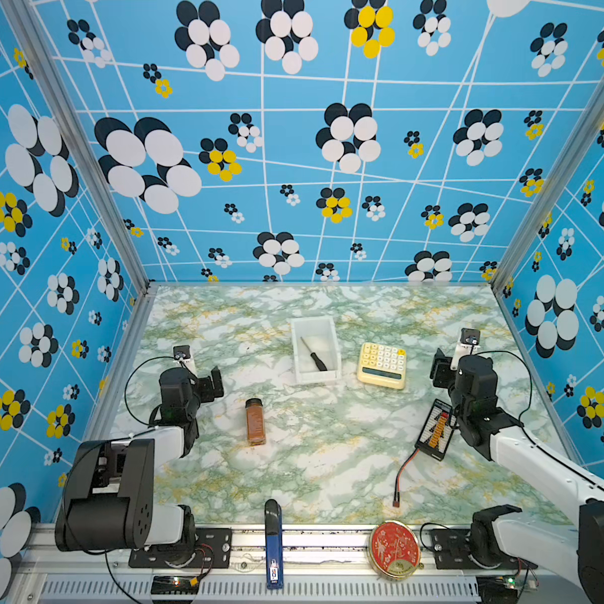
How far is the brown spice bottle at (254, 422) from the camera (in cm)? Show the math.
Real size ~ 11.8 cm
Edges: (254, 397), (254, 447)
Size in the image = 447 - 397 = 50 px
Focal length ~ 370 px
Distance from the camera = focal length * real size / size in the image = 370 * 11.8 / 50 = 87.3 cm
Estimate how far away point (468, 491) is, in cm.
82.2
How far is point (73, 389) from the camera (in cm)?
90.7
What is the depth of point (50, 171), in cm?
81.3
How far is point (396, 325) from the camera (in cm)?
111.8
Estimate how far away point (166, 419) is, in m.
0.725
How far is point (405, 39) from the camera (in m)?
0.756
